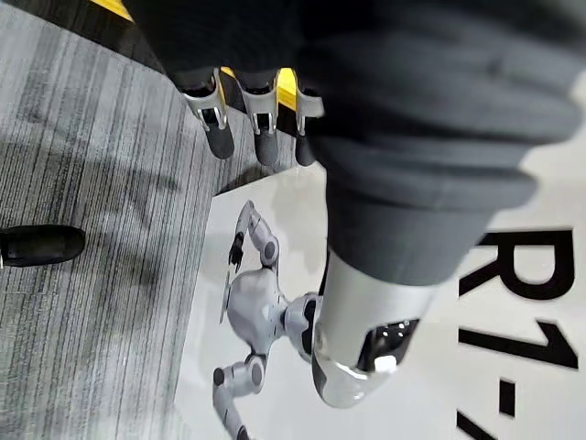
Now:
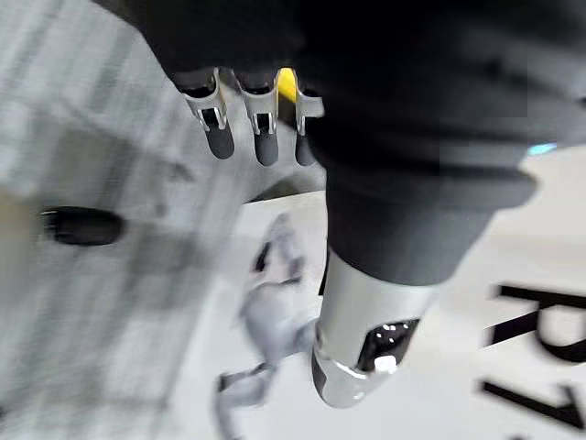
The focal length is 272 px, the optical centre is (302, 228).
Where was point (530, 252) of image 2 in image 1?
hidden
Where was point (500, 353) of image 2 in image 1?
[473, 303]
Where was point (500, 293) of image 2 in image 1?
hidden
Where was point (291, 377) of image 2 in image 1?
[281, 362]
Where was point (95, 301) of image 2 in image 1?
[71, 319]
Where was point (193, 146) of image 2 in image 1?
[148, 142]
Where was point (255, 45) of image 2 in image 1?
on the gripper
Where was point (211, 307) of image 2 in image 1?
[196, 305]
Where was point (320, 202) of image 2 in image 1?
[285, 180]
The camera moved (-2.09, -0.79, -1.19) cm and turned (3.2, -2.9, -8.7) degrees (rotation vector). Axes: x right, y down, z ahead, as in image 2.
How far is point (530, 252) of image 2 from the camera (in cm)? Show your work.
Same point in image 1: hidden, so can't triangulate
Depth by eye ≈ 19.4 cm
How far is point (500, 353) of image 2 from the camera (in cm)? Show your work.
Same point in image 1: (473, 303)
Lens distortion: small
With the camera's turn undone = (473, 303) rotated by (-3.2, 2.9, 8.7) degrees = (481, 350)
Shift in x = 481 - 500 = -19 px
Pixels from centre = 481 - 302 = 179 px
Depth = (focal length * move right - pixels from centre * move ahead) / shift = (272 * (-2.09) - 179 * (-1.19)) / (-19) = (-568.48 - (-213.01)) / (-19) = -355.47 / (-19) = 18.7 cm
